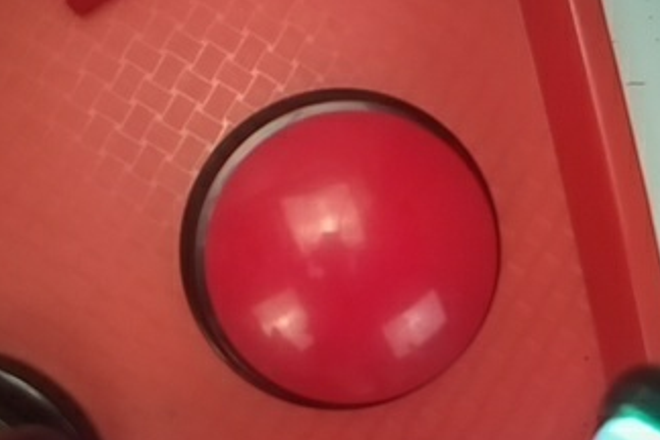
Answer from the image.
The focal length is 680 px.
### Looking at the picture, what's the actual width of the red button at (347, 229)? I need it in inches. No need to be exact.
I'd put it at 3 inches.

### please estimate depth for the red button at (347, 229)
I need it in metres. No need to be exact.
The depth is 0.15 metres.

